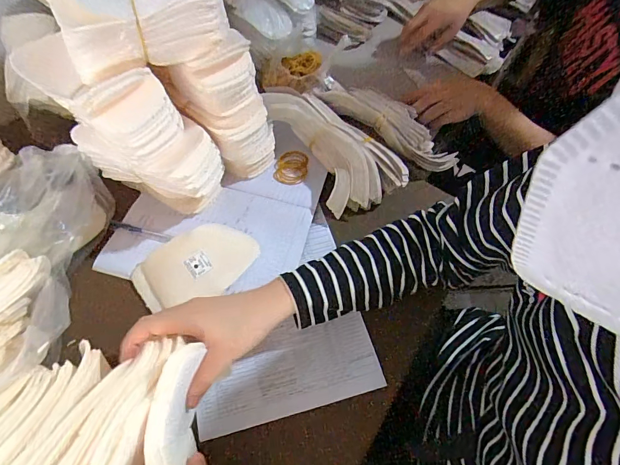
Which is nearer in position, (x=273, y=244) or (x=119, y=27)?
(x=119, y=27)

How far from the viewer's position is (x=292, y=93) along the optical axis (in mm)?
585

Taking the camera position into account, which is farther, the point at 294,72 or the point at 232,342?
the point at 294,72

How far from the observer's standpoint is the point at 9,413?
12.12 inches

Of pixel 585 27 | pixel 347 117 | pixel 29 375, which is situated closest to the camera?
pixel 29 375

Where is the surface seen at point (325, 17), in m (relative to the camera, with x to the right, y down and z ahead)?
(0.032, -0.434, 0.753)

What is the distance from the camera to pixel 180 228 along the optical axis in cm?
51.6

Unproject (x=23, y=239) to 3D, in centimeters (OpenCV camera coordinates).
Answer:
(-31.4, 0.8, 40.9)

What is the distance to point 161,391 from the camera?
0.31 m

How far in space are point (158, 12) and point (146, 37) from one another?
28 mm

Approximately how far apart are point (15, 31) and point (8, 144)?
194 mm

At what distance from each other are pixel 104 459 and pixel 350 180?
410mm

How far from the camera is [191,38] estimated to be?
0.37m

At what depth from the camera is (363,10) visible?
800 mm

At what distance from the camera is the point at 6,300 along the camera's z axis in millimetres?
327

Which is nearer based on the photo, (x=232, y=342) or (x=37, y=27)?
(x=232, y=342)

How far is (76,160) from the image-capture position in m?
0.44

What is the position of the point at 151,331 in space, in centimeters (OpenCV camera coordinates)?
(-14.7, 9.2, 34.5)

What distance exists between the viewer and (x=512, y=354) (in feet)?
1.16

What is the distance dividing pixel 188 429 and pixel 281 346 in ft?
0.41

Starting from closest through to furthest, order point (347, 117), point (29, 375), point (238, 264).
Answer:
point (29, 375) → point (238, 264) → point (347, 117)

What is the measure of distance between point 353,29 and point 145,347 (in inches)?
28.26

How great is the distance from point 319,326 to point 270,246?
0.433ft
